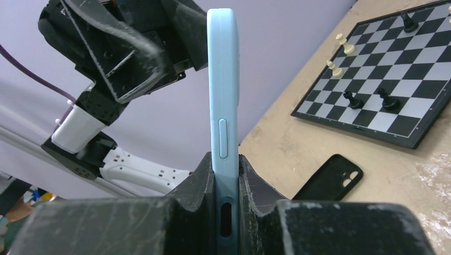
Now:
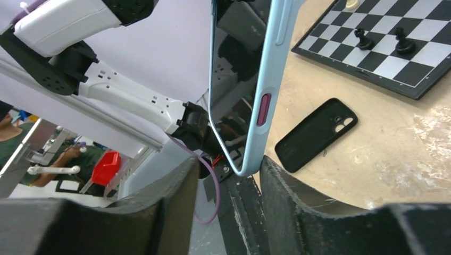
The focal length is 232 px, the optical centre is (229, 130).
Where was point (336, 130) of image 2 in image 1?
[344, 185]
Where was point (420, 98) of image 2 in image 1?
[416, 146]
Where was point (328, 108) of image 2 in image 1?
[332, 164]
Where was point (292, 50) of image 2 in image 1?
[292, 114]
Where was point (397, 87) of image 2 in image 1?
[392, 139]
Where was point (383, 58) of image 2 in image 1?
[373, 114]
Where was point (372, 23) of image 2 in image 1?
[357, 86]
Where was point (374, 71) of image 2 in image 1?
[368, 127]
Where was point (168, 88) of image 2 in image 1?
[179, 158]
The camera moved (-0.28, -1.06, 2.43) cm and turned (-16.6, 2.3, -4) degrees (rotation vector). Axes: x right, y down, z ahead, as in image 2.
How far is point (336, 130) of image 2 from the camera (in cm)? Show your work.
Same point in image 1: (344, 185)
Lens distortion: small
Corrected for the turn = (344, 185) rotated by (16.6, -2.3, 4) degrees = (328, 124)
Disparity in x = 328 - 336 = -8 px, too small to triangulate
Estimated depth: about 39.5 cm
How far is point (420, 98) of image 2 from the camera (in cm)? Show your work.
Same point in image 1: (416, 146)
Lens distortion: small
Corrected for the turn = (416, 146) rotated by (16.6, -2.3, 4) degrees = (404, 91)
Disparity in x = 404 - 420 = -16 px
Pixels from centre = 404 - 229 = 175 px
Depth = (focal length * move right - pixels from centre * move ahead) / disparity = (232 * (-0.28) - 175 * 2.43) / (-16) = (-64.96 - 425.25) / (-16) = -490.21 / (-16) = 30.6 cm
